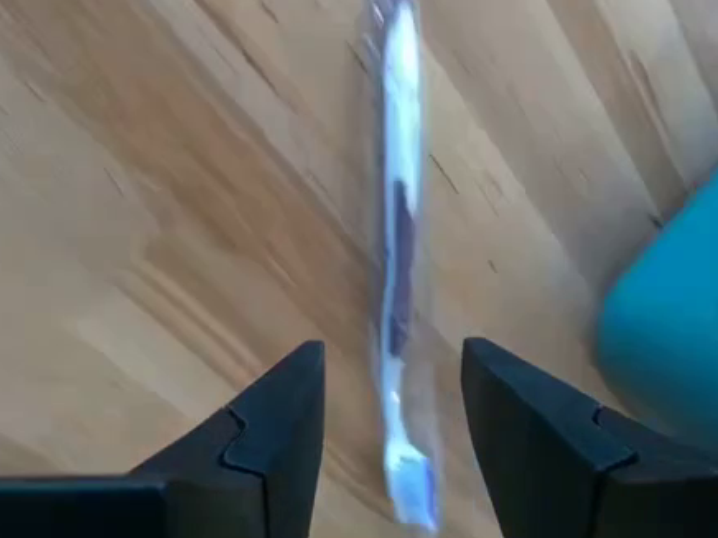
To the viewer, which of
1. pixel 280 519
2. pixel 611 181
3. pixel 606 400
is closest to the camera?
pixel 280 519

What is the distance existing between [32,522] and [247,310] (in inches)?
5.32

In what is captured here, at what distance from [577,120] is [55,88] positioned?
0.173m

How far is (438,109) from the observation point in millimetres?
177

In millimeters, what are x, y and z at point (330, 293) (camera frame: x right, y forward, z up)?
(-10, 179, -8)

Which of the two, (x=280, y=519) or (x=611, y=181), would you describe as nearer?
(x=280, y=519)

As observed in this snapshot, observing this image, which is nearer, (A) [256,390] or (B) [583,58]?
(A) [256,390]

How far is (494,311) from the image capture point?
0.685 ft

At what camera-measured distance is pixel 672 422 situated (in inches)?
7.72

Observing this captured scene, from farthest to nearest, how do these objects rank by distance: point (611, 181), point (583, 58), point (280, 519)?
point (611, 181)
point (583, 58)
point (280, 519)

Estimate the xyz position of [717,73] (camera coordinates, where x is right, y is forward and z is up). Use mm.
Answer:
(150, 223, 82)

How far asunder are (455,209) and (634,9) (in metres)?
0.103

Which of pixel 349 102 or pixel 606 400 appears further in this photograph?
pixel 606 400

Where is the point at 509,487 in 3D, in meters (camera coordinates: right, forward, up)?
(0.023, 0.083, -0.034)

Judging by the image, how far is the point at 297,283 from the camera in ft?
0.569

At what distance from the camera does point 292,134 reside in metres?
0.161

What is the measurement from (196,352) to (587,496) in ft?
0.425

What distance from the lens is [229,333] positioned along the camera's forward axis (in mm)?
168

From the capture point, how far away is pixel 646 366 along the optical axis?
195 millimetres

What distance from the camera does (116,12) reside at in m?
0.135

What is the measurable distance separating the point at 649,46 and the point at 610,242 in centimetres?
7.7

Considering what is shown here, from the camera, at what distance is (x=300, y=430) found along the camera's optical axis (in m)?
0.075

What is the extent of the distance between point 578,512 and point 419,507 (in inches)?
6.54
